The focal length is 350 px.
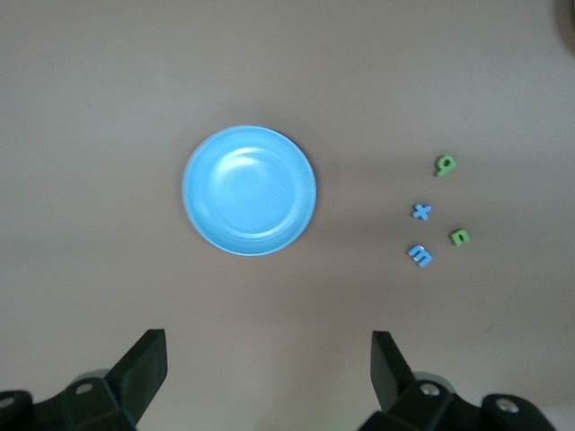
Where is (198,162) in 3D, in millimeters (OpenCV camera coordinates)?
(-139, -85, 525)

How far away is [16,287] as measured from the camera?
582mm

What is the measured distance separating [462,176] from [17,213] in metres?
0.716

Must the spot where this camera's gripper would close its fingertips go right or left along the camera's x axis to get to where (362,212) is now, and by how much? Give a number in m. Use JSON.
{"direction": "right", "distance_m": 0.127}

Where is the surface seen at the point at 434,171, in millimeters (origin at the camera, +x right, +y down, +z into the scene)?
(230, -77, 554)

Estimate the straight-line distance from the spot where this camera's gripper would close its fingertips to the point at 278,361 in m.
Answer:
0.500

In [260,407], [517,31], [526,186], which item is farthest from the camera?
[260,407]

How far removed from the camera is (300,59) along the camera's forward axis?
1.681ft

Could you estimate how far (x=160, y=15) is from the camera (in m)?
0.495

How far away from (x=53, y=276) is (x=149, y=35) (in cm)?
41.8

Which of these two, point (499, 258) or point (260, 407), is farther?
point (260, 407)

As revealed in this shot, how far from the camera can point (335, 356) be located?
0.625 meters

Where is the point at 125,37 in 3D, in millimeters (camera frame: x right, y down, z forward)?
(-239, -264, 499)

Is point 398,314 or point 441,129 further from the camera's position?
point 398,314

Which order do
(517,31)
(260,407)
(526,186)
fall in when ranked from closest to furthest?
(517,31) < (526,186) < (260,407)

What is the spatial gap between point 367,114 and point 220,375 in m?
0.517

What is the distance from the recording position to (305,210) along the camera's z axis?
54.3 centimetres

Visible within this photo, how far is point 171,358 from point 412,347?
1.425 ft

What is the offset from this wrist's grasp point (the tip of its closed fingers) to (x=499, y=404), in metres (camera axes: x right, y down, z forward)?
(0.068, -0.011, -0.069)

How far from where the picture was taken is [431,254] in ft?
1.919

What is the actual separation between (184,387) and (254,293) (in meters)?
0.230

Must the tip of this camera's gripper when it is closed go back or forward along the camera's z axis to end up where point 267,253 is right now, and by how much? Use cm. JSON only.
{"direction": "forward", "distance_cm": 38.4}

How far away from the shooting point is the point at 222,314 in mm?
602

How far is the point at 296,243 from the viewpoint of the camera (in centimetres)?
57.5

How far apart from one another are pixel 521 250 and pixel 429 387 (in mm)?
601

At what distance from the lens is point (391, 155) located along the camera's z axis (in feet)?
1.792

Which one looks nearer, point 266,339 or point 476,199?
point 476,199
